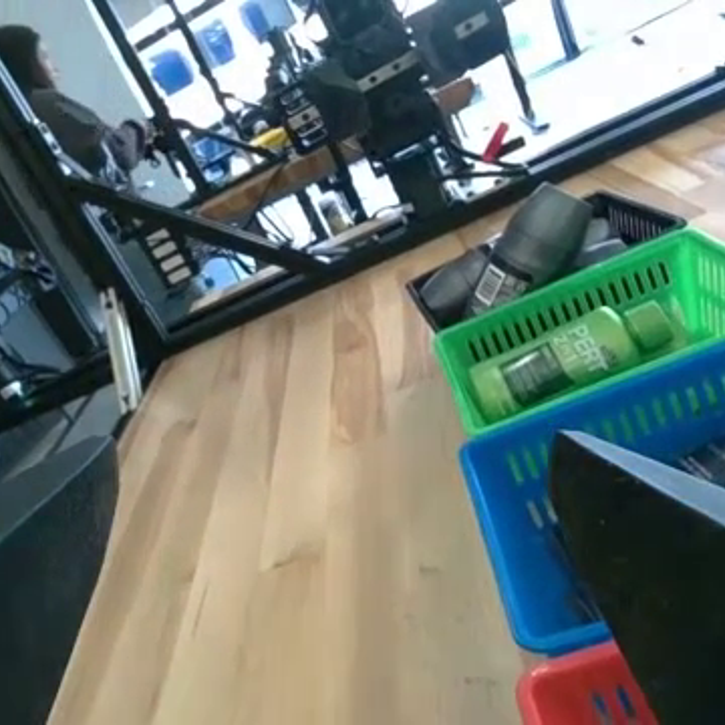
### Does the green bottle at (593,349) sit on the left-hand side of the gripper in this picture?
No.

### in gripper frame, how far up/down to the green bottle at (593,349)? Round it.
Move the gripper 5 cm down.

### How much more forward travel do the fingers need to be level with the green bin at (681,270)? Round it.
That'd be 26 cm.

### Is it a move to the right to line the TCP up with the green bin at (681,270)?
Yes.

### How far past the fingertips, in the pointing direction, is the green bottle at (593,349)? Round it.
Still 21 cm.

